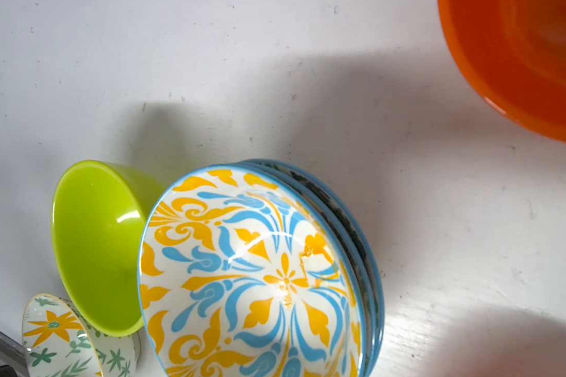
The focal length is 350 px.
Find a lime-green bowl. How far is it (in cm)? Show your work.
Location: (107, 196)
Endpoints: (90, 323), (112, 163)
Size in pixels = sqrt((112 - 90)^2 + (323 - 163)^2) = 162 px
Actual size: about 11.0 cm
Depth = focal length * actual size / size in pixels = 350 * 11.0 / 162 = 23.8 cm
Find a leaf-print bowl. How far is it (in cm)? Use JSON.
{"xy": [79, 362], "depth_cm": 32.2}
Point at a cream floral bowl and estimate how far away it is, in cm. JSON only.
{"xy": [252, 308], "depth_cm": 19.5}
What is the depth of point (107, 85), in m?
0.288
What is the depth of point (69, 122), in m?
0.320
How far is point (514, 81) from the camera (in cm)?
12.7
